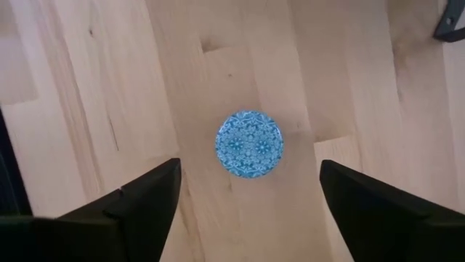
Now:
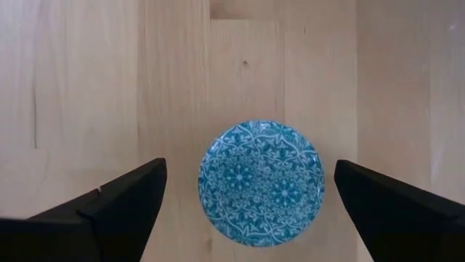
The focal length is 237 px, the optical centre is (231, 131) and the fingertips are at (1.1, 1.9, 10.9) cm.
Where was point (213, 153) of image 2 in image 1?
[221, 133]
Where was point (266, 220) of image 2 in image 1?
[255, 163]
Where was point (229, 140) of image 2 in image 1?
[227, 125]
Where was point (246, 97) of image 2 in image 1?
[234, 96]
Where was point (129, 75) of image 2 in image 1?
[162, 96]
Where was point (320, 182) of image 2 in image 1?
[280, 138]
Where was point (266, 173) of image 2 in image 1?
[250, 139]
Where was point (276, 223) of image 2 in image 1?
[260, 163]
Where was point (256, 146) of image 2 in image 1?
[242, 126]
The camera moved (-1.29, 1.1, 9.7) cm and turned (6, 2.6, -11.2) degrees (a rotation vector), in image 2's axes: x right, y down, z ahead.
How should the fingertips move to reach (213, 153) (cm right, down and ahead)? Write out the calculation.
Match in image 1: (221, 133)
Lens distortion: small
Corrected for the turn = (221, 133) rotated by (-6, -2.6, 11.2) degrees = (208, 155)
Shift in x = 208 - 213 = -5 px, too small to triangulate
Depth: about 11.1 cm
Right of the camera = (x - centre x) * depth / focal length = (213 - 231) * 11.1 / 237 = -0.8 cm
Down from the camera = (y - centre y) * depth / focal length = (153 - 131) * 11.1 / 237 = 1.0 cm
From the fingertips = (right, down, depth) - fingertips = (-0.8, 1.0, 11.1) - (1.1, 1.9, 10.9) = (-1.9, -0.9, 0.2) cm
Would the fingertips close on that exact spot? yes
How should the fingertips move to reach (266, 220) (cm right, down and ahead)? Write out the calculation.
Match in image 1: (255, 163)
Lens distortion: small
Corrected for the turn = (255, 163) rotated by (-6, -2.6, 11.2) degrees = (235, 192)
Shift in x = 235 - 266 = -31 px
Pixels from centre = 235 - 231 = 4 px
Depth = (focal length * move right - pixels from centre * move ahead) / shift = (237 * (-1.29) - 4 * 9.7) / (-31) = (-305.73 - 38.8) / (-31) = -344.53 / (-31) = 11.1 cm
Right of the camera = (x - centre x) * depth / focal length = (266 - 231) * 11.1 / 237 = 1.6 cm
Down from the camera = (y - centre y) * depth / focal length = (220 - 131) * 11.1 / 237 = 4.2 cm
From the fingertips = (right, down, depth) - fingertips = (1.6, 4.2, 11.1) - (1.1, 1.9, 10.9) = (0.5, 2.3, 0.2) cm
Would the fingertips close on that exact spot? no
